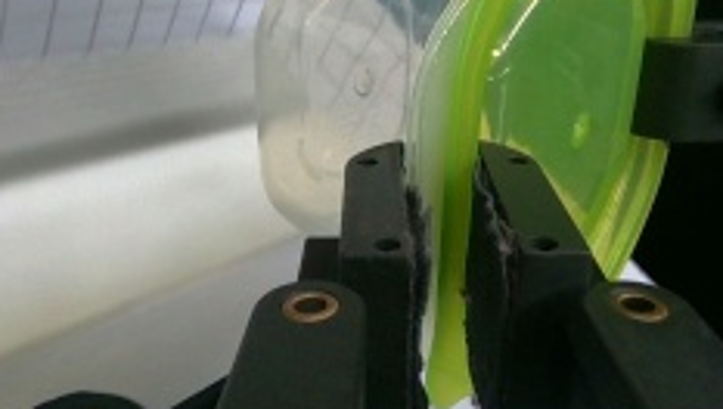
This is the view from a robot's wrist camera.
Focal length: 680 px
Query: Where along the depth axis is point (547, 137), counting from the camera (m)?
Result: 0.159
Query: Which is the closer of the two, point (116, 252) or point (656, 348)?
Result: point (656, 348)
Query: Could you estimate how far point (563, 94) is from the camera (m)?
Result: 0.154
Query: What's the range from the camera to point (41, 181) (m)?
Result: 0.320
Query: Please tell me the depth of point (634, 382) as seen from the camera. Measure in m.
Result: 0.060
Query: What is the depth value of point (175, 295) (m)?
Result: 0.332
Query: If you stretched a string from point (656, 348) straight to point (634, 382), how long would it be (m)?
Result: 0.007
